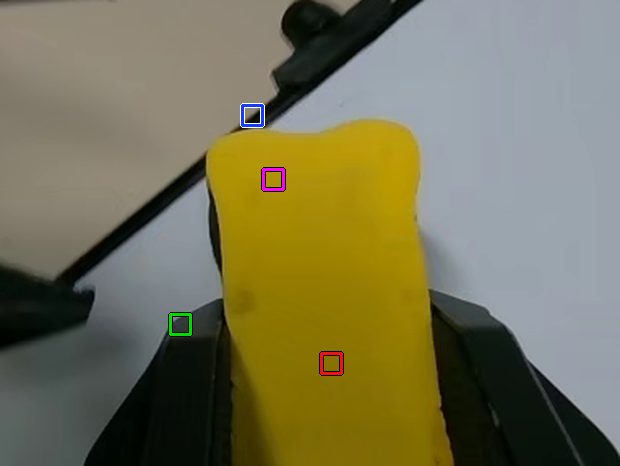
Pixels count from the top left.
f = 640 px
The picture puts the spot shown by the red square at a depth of 0.086 m.
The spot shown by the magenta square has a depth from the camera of 0.099 m.
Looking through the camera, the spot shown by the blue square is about 0.144 m away.
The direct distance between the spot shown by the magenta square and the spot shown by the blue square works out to 0.049 m.
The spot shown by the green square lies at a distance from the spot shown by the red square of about 0.022 m.
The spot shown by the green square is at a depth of 0.090 m.
